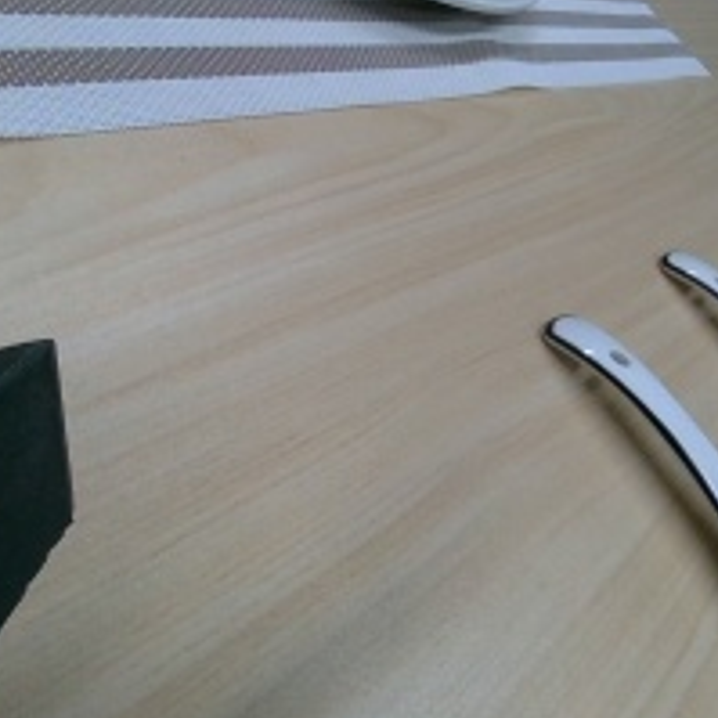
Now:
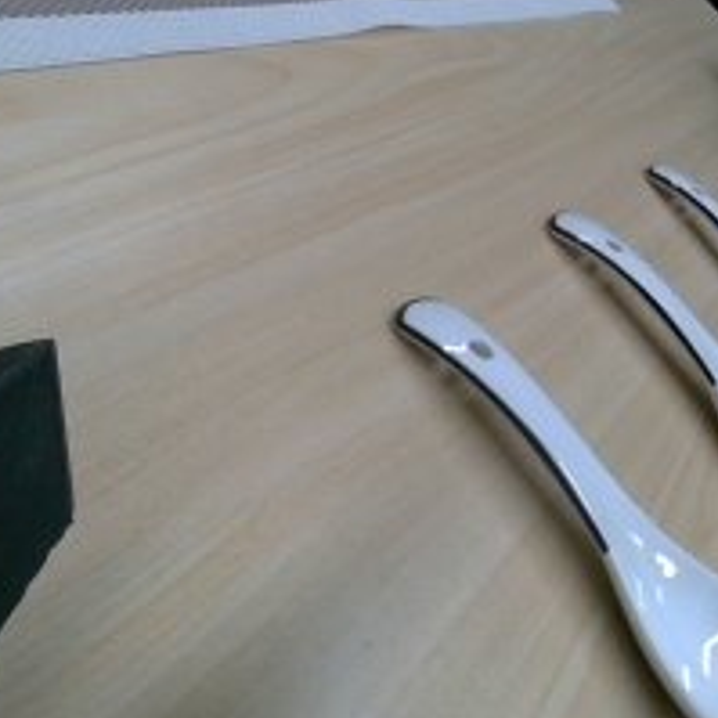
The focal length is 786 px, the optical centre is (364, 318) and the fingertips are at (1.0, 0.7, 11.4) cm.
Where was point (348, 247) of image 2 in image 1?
[503, 269]
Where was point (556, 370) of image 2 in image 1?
[678, 383]
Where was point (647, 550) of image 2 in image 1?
out of view
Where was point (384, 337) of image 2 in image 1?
[536, 345]
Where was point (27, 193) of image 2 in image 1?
[267, 212]
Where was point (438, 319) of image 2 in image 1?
[580, 331]
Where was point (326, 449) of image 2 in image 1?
[500, 429]
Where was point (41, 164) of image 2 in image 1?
[275, 191]
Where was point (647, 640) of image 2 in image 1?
out of view
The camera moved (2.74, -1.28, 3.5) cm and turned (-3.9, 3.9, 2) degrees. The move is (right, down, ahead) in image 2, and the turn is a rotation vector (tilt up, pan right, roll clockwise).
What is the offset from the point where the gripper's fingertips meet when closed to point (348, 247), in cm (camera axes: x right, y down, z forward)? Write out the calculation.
In image 1: (503, 269)
Lens distortion: small
Without the rotation = (503, 269) rotated by (3.9, -3.9, -2) degrees = (446, 212)
Shift in x = 446 - 348 = 98 px
Pixels from centre = 446 - 364 = 82 px
Depth = (focal length * move right - pixels from centre * move ahead) / shift = (786 * 2.74 - 82 * 3.5) / 98 = (2153.64 - 287) / 98 = 1866.64 / 98 = 19.0 cm
Right of the camera = (x - centre x) * depth / focal length = (348 - 364) * 19.0 / 786 = -0.4 cm
Down from the camera = (y - centre y) * depth / focal length = (247 - 318) * 19.0 / 786 = -1.7 cm
From the fingertips = (right, down, depth) - fingertips = (-0.4, -1.7, 19.0) - (1.0, 0.7, 11.4) = (-1.4, -2.4, 7.6) cm
Between the fingers? no
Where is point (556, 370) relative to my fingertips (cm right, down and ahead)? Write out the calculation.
In image 1: (678, 383)
Lens distortion: small
Without the rotation = (678, 383) rotated by (3.9, -3.9, -2) degrees = (618, 319)
Shift in x = 618 - 556 = 62 px
Pixels from centre = 618 - 364 = 254 px
Depth = (focal length * move right - pixels from centre * move ahead) / shift = (786 * 2.74 - 254 * 3.5) / 62 = (2153.64 - 889) / 62 = 1264.64 / 62 = 20.4 cm
Right of the camera = (x - centre x) * depth / focal length = (556 - 364) * 20.4 / 786 = 5.0 cm
Down from the camera = (y - centre y) * depth / focal length = (370 - 318) * 20.4 / 786 = 1.3 cm
From the fingertips = (right, down, depth) - fingertips = (5.0, 1.3, 20.4) - (1.0, 0.7, 11.4) = (4.0, 0.6, 9.0) cm
Between the fingers? no
